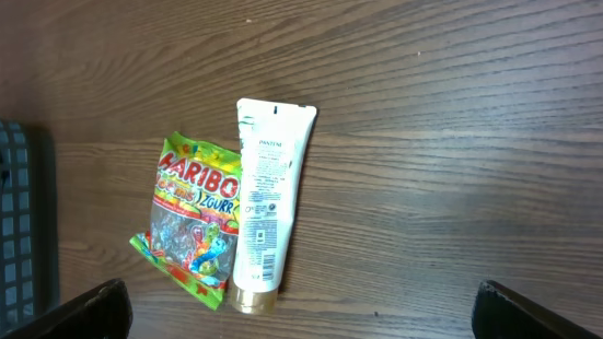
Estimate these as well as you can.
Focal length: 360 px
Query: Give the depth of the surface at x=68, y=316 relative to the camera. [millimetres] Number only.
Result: 71
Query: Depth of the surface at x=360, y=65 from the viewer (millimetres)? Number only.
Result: 333
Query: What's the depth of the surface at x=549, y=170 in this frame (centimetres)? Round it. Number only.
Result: 27
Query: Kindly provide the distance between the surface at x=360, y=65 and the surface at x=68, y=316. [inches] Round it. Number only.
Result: 12
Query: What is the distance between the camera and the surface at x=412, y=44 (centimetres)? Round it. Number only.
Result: 31
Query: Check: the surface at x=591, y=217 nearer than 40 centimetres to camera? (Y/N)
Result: Y
